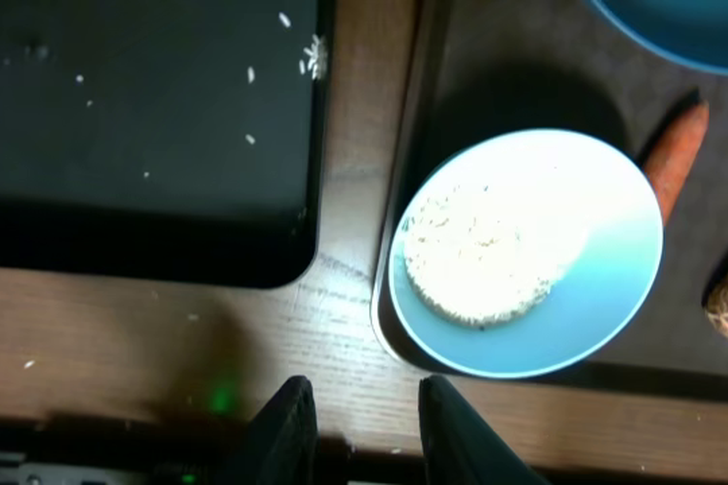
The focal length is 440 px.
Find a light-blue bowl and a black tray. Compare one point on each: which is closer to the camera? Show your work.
Light-blue bowl: at (535, 344), depth ≈ 22.5 cm
Black tray: at (523, 65), depth ≈ 20.5 cm
Depths: 20.5 < 22.5
Closer to the camera: black tray
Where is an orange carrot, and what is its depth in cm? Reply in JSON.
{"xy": [668, 163], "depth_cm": 20.6}
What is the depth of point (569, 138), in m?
0.178
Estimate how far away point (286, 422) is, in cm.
7.1
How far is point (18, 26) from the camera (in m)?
0.194
